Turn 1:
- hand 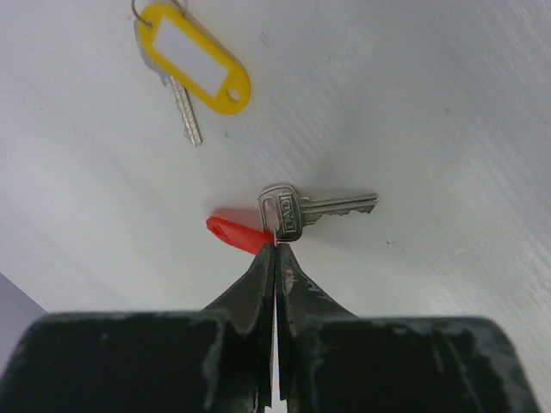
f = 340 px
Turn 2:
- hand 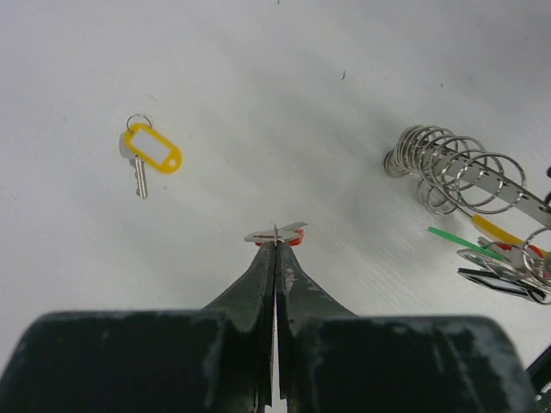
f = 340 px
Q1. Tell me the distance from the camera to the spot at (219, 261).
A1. 9.6 inches.

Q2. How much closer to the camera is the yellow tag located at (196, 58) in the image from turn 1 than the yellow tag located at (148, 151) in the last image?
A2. 5.0 inches.

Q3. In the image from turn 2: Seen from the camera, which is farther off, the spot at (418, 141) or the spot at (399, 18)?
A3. The spot at (399, 18).

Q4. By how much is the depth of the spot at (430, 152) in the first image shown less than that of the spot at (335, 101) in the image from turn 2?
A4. 5.2 inches.

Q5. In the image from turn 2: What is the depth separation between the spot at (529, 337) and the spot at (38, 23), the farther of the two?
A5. 1.8 inches.

